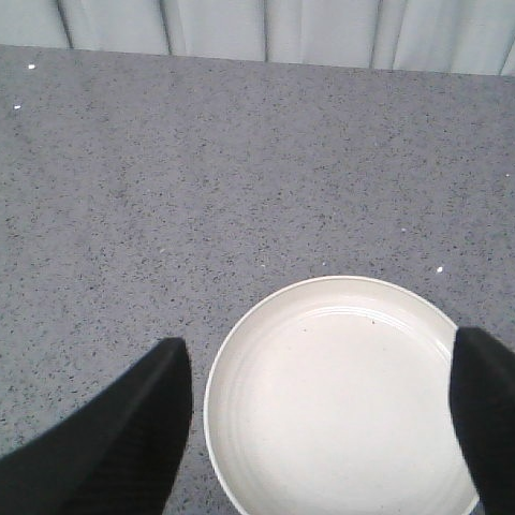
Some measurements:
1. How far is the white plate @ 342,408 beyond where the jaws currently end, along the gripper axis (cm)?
20.2 centimetres
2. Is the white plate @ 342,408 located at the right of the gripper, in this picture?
Yes
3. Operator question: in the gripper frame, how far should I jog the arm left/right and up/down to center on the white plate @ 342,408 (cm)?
1.9 centimetres right and 17.8 centimetres down
